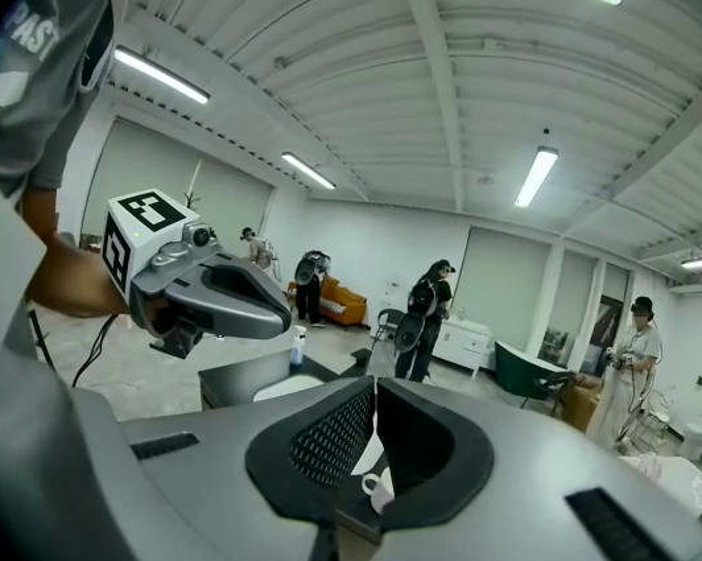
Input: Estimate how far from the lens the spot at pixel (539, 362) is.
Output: The camera's distance to the spot at pixel (539, 362) comes out to 7.2ft.
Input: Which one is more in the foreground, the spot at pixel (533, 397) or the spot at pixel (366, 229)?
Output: Between the spot at pixel (533, 397) and the spot at pixel (366, 229), the one that comes first in depth is the spot at pixel (533, 397).
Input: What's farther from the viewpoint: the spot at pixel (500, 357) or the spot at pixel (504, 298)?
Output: Of the spot at pixel (500, 357) and the spot at pixel (504, 298), the one farther from the camera is the spot at pixel (504, 298).
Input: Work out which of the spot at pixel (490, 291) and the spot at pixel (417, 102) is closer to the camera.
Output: Between the spot at pixel (490, 291) and the spot at pixel (417, 102), the lens is nearest to the spot at pixel (417, 102).
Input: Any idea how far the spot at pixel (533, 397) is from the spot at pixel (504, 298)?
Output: Straight-line distance, the spot at pixel (533, 397) to the spot at pixel (504, 298): 5.7ft.
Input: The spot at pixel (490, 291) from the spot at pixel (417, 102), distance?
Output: The 3D distance between the spot at pixel (490, 291) and the spot at pixel (417, 102) comes to 10.4ft.
